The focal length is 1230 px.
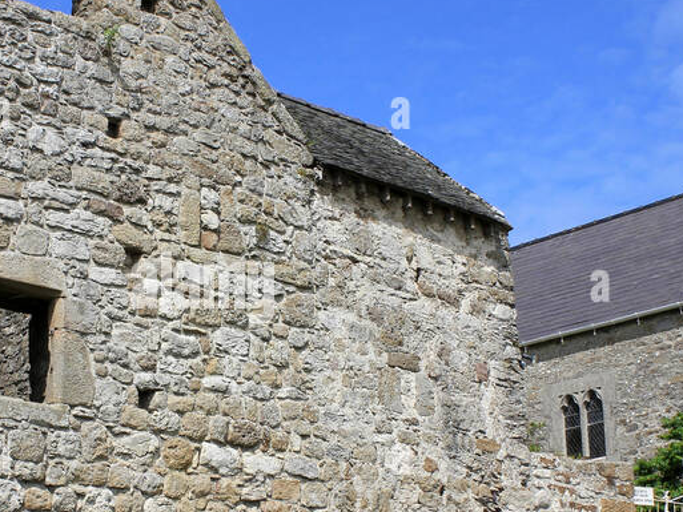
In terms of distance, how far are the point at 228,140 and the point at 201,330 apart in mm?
1936

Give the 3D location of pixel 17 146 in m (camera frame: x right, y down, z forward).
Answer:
(-2.63, -0.89, 9.85)

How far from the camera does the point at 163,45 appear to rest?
444 inches

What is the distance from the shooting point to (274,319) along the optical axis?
1133 centimetres

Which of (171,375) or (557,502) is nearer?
(171,375)

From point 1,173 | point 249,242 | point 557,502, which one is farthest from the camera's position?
point 557,502

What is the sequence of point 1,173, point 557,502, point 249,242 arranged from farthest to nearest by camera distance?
1. point 557,502
2. point 249,242
3. point 1,173

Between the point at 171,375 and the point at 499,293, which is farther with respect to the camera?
the point at 499,293

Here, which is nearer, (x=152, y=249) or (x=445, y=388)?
(x=152, y=249)

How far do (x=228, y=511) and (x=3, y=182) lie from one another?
3350 millimetres

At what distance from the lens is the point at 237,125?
11.7m

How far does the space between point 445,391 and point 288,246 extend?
2.39m

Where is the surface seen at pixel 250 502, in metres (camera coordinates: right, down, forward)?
(-0.79, 2.14, 10.55)

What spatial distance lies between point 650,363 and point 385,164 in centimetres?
1435

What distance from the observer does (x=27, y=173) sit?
32.3 ft

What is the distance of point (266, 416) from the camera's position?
1092 cm

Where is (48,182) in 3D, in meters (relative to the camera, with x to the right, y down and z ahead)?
(-2.41, -0.61, 9.96)

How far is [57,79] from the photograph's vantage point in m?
10.3

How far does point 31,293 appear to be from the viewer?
9715 millimetres

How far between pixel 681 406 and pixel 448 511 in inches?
560

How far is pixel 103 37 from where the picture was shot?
1080 cm

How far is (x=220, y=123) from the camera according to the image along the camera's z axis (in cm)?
1152

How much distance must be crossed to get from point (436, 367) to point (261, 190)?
268 centimetres
